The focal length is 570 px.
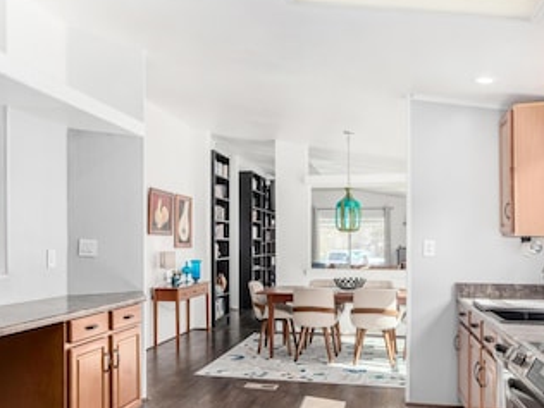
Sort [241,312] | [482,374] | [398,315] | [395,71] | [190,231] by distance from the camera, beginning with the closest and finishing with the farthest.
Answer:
[482,374], [395,71], [398,315], [190,231], [241,312]

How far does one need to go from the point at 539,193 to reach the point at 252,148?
6.15 meters

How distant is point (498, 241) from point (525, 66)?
4.55ft

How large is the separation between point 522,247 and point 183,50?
2798 mm

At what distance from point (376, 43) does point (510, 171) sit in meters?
1.33

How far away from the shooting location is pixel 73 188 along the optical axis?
14.1 ft

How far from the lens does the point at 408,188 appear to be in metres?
4.34

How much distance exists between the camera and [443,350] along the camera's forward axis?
13.9 feet

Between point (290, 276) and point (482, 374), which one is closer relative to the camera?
point (482, 374)

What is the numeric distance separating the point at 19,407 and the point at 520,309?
2795 millimetres

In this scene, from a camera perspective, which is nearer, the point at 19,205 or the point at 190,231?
the point at 19,205

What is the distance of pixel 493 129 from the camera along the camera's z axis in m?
4.28

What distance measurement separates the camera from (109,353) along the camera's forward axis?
11.1ft

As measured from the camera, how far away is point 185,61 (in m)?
4.34

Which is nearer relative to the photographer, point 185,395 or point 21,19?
point 21,19

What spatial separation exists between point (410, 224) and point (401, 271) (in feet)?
10.3

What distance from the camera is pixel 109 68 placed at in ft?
13.6

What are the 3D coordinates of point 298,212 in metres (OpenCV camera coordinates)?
(0.36, 0.13, 7.88)

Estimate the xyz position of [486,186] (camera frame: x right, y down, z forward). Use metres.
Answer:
(1.57, -0.12, 4.27)

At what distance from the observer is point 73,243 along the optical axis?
429cm

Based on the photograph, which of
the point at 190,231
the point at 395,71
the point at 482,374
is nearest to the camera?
the point at 482,374

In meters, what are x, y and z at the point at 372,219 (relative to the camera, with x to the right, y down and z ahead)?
(2.27, 0.37, 13.01)

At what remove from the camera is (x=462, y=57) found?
3.31 m
